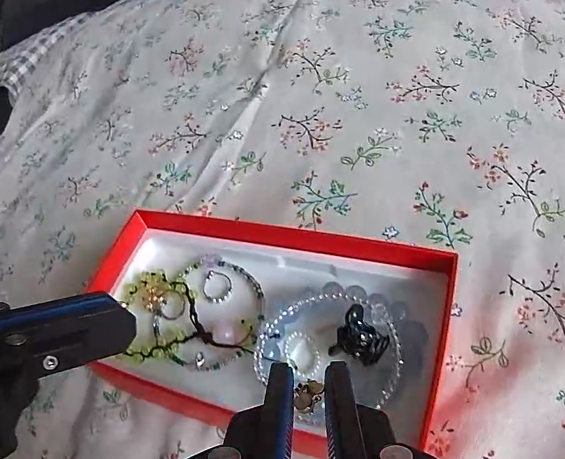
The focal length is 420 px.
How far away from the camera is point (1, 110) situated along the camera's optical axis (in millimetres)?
753

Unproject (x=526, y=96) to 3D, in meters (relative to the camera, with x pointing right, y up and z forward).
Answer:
(0.201, 0.116, 0.299)

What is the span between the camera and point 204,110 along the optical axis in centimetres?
37.4

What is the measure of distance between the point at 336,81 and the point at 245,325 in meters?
0.25

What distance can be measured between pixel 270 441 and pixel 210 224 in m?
0.15

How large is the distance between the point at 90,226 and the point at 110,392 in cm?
14.3

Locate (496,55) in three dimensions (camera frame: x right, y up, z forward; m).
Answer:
(0.190, 0.162, 0.324)

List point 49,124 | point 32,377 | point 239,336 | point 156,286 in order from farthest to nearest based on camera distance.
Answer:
point 49,124
point 156,286
point 239,336
point 32,377

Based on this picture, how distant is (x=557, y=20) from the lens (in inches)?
12.89

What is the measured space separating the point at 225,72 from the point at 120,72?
0.592 ft

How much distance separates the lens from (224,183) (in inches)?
12.47

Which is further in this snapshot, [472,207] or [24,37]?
[24,37]

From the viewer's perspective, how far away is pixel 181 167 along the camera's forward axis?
1.105 ft

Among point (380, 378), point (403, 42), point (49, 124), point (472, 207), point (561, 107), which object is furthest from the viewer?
point (49, 124)

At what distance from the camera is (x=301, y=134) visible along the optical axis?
32.7 centimetres

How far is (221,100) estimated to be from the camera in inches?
14.91

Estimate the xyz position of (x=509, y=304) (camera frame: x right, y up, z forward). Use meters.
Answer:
(0.126, -0.040, 0.208)

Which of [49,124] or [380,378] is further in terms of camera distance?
[49,124]

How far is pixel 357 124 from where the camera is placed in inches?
12.52

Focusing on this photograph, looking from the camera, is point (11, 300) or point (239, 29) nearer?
point (11, 300)

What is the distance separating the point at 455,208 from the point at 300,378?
15.5cm

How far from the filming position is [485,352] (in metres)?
0.20

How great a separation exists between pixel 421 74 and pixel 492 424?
0.941 ft
